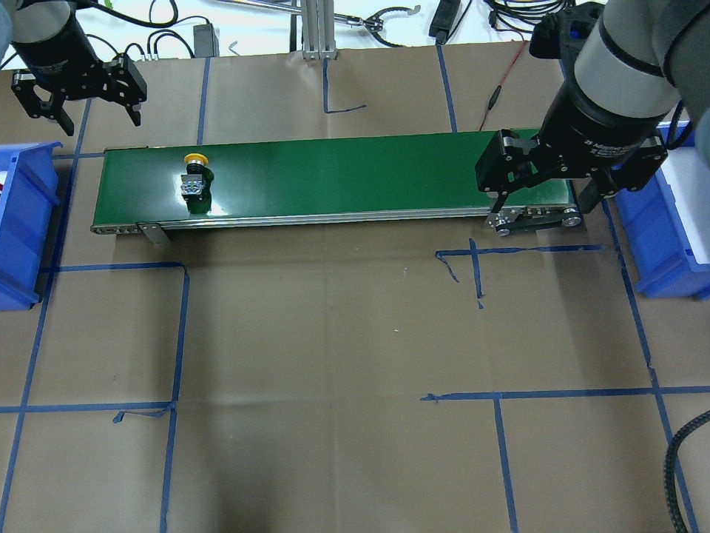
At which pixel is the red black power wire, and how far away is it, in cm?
(494, 98), 100.3 cm
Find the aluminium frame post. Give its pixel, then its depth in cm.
(318, 18), 97.8 cm
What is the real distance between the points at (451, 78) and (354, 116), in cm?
21.6
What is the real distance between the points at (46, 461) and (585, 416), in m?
0.801
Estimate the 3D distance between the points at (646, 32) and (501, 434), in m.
0.593
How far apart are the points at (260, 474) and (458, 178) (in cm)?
55.7
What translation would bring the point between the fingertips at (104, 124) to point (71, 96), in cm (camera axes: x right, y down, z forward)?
-1.4, -1.7, -6.6
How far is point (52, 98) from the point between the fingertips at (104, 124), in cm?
8.1
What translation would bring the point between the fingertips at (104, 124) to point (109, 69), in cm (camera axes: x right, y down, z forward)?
4.1, -4.2, -8.7
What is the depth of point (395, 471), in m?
0.739
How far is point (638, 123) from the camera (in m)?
0.375
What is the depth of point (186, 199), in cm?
86.5
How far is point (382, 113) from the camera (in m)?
1.003
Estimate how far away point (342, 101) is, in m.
1.028
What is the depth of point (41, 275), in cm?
89.3
